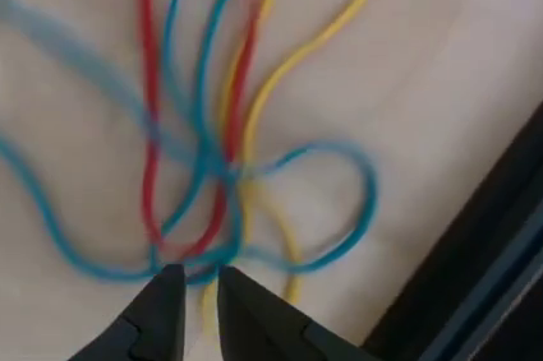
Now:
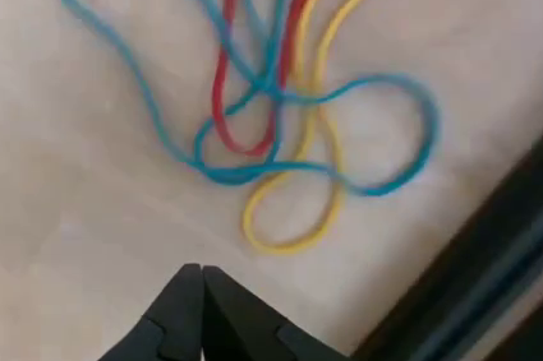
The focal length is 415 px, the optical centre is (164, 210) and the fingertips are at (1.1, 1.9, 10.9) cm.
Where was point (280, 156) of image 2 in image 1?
[227, 240]
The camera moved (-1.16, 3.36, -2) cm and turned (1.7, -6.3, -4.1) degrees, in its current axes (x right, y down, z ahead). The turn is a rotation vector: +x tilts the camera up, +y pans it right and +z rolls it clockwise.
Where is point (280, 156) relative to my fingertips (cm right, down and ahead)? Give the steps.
Match in image 1: (227, 240)
Lens distortion: small
Without the rotation = (227, 240) rotated by (-1.7, 6.3, 4.1) degrees = (272, 259)
Disparity in y = 259 − 156 = 103 px
Pixels from centre = 259 − 210 = 49 px
Depth = (focal length × move down − pixels from centre × move ahead) ÷ disparity = (415 × 3.36 − 49 × (-2)) ÷ 103 = (1394.4 − (-98)) ÷ 103 = 1492.4 ÷ 103 = 14.5 cm
Right of the camera = (x − centre x) × depth ÷ focal length = (280 − 164) × 14.5 ÷ 415 = 4.1 cm
Down from the camera = (y − centre y) × depth ÷ focal length = (156 − 210) × 14.5 ÷ 415 = -1.9 cm
Offset = (right, down, depth) − fingertips = (4.1, -1.9, 14.5) − (1.1, 1.9, 10.9) = (3.0, -3.8, 3.6) cm
Would closing now pinch that exact spot? no
